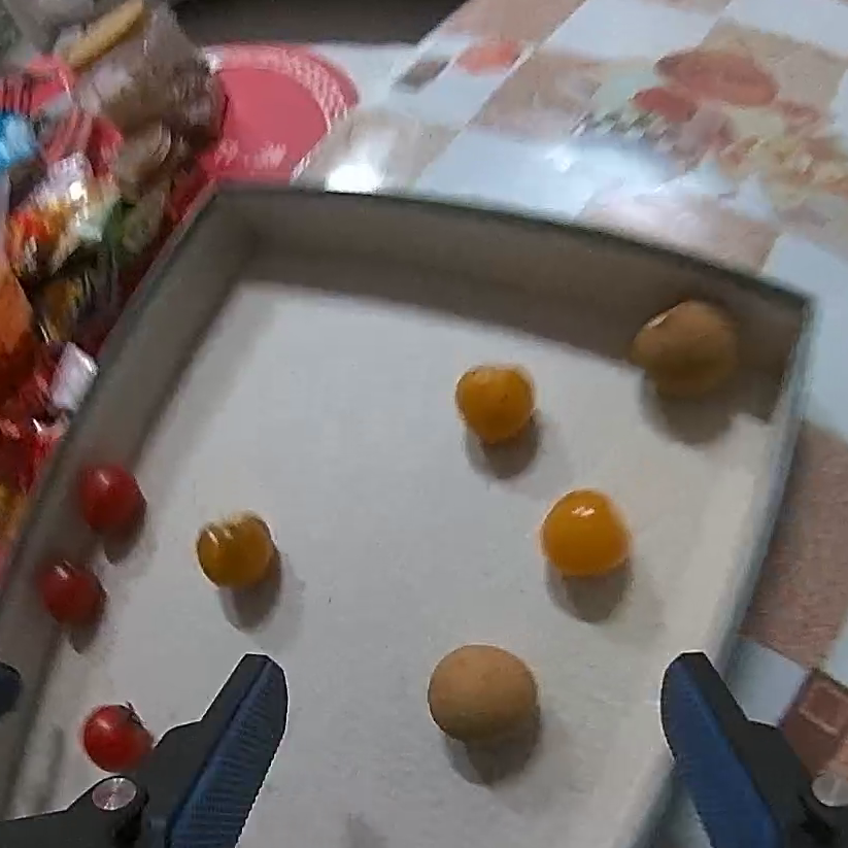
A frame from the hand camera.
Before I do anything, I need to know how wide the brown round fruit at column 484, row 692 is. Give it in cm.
2.5 cm
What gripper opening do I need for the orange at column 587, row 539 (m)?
0.020 m
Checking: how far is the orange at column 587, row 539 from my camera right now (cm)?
14.9 cm
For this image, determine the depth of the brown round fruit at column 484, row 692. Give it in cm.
14.0 cm
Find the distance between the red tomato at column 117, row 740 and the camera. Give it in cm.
16.3 cm
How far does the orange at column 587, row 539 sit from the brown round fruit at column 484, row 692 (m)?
0.043 m
